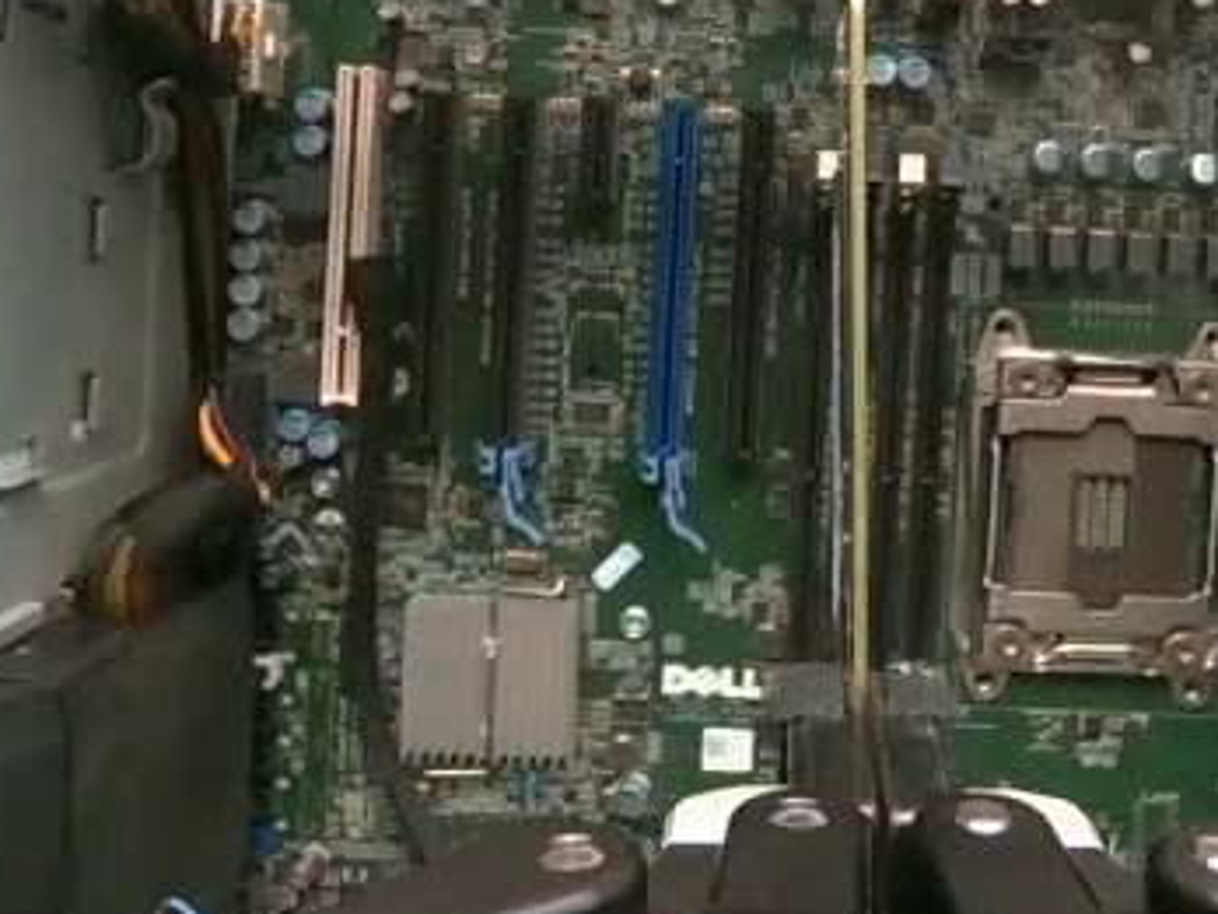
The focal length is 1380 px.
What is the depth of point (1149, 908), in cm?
10.0
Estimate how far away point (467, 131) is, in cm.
35.9
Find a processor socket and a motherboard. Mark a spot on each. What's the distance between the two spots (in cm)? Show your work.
Processor socket: at (1104, 457), depth ≈ 36.2 cm
Motherboard: at (1149, 299), depth ≈ 36.5 cm
Offset across the image ≈ 4.3 cm
Depth offset = 36.5 - 36.2 = 0.3 cm
Distance = sqrt(offset across the image^2 + depth offset^2) = sqrt(4.3^2 + 0.3^2) = 4.3 cm
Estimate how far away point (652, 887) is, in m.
0.104
